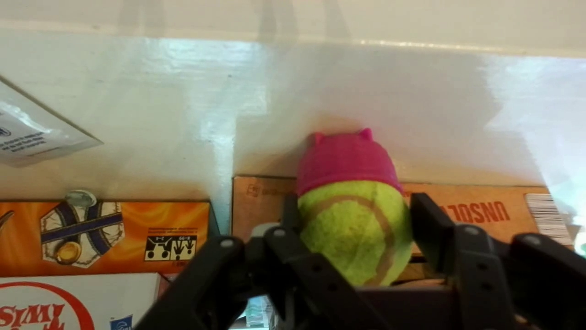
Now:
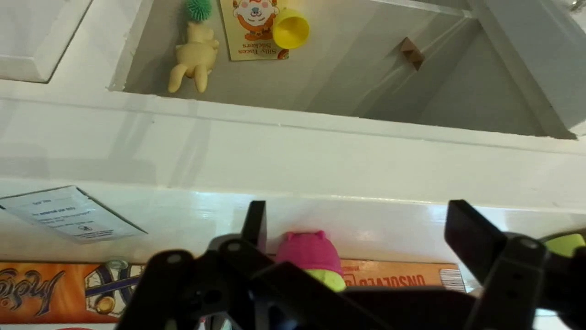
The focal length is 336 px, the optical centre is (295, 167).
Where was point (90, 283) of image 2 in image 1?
[48, 225]
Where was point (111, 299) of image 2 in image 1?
[75, 246]
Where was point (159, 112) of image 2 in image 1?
out of view
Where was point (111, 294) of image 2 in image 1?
[75, 239]
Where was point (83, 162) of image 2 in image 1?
out of view
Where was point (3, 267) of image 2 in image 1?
out of view
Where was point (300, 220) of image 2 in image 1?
[332, 104]
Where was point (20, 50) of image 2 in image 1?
out of view
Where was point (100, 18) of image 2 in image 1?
out of view
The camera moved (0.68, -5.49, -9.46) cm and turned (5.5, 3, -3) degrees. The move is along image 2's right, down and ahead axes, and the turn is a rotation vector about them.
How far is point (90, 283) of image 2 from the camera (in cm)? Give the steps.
Match in image 1: (48, 225)
Lens distortion: small
Corrected for the turn = (48, 225) rotated by (-5.5, -3, 3) degrees = (11, 248)
Disparity in x = 11 - 90 = -79 px
Pixels from centre = 11 - 295 = -284 px
Depth = (focal length * move right - pixels from centre * move ahead) / disparity = (336 * 0.68 - (-284) * (-9.46)) / (-79) = (228.48 - 2686.64) / (-79) = -2458.16 / (-79) = 31.1 cm
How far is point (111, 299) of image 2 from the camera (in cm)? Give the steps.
Match in image 1: (75, 246)
Lens distortion: small
Corrected for the turn = (75, 246) rotated by (-5.5, -3, 3) degrees = (37, 272)
Disparity in x = 37 - 111 = -74 px
Pixels from centre = 37 - 295 = -258 px
Depth = (focal length * move right - pixels from centre * move ahead) / disparity = (336 * 0.68 - (-258) * (-9.46)) / (-74) = (228.48 - 2440.68) / (-74) = -2212.2 / (-74) = 29.9 cm
